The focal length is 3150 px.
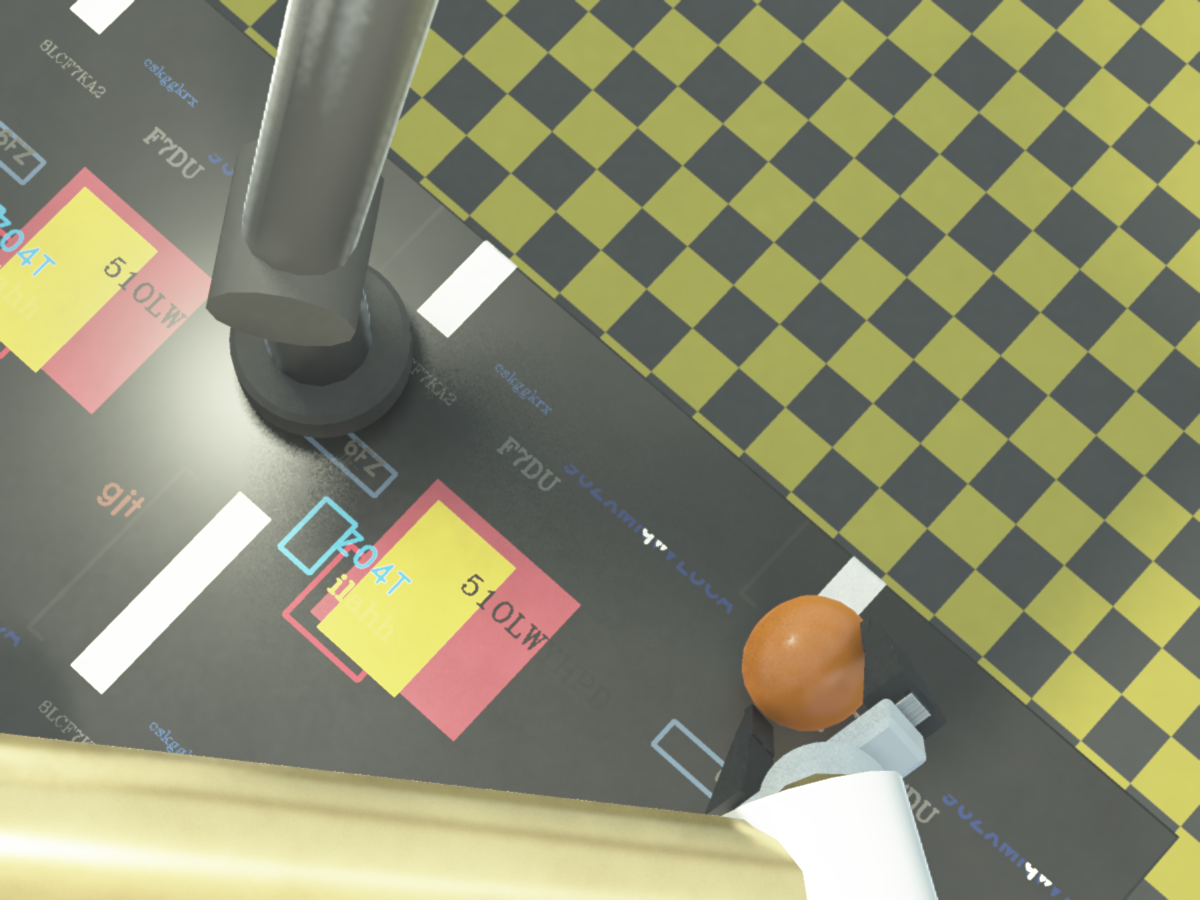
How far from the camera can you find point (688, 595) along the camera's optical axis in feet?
6.109

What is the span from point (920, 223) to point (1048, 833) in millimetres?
1057

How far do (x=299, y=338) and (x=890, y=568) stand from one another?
1.064 metres

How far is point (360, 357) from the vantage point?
72.91 inches

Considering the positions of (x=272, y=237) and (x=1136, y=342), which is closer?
(x=272, y=237)

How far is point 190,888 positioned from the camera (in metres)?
1.369

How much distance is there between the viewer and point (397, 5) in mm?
1326

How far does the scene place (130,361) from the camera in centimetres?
190.3

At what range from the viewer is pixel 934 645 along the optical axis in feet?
6.082

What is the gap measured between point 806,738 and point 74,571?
44.4 cm

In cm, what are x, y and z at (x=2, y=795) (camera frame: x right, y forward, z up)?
(-25.4, 133.9, -14.7)

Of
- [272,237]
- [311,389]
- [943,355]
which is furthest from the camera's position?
[943,355]

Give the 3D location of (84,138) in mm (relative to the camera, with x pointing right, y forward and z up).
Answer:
(-319, 1944, 192)

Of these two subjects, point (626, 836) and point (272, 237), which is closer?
point (626, 836)

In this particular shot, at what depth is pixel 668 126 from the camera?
2817mm

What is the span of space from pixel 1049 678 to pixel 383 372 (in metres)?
0.986

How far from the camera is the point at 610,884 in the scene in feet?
4.680

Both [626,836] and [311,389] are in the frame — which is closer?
[626,836]

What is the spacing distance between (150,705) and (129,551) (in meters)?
0.095

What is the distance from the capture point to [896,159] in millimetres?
2808

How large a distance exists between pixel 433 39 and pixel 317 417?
1.044m

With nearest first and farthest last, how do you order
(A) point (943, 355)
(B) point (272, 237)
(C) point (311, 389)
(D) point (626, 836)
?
(D) point (626, 836)
(B) point (272, 237)
(C) point (311, 389)
(A) point (943, 355)

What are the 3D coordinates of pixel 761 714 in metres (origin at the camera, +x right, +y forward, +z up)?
(0.091, 1.766, -0.148)
